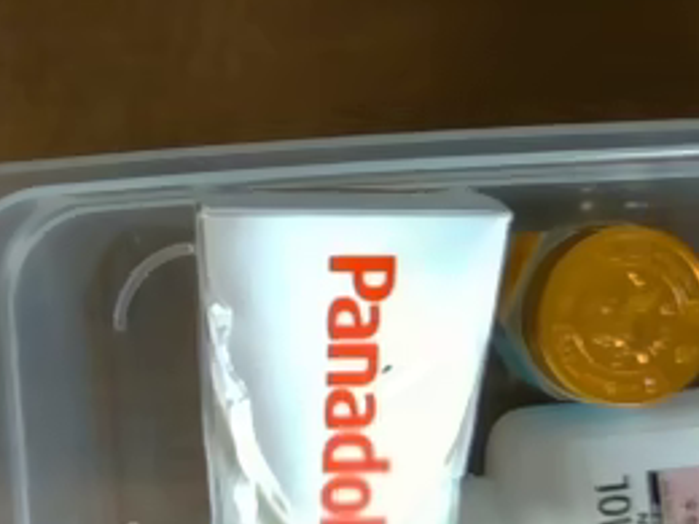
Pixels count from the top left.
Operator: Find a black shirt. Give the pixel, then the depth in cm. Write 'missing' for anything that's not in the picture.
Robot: missing
Operator: Estimate the real-world distance between the point at (420, 57) and the point at (33, 423). Roughly is fine.
Robot: 15 cm
Operator: Find the distance between the yellow-capped bottle and the camera. Roughly is fine. Write 'missing' for anything that's not in the picture.
Robot: 20 cm
Operator: How far apart, point to point, are the point at (157, 73) and the point at (439, 57)? Roughly is fine.
Robot: 8 cm
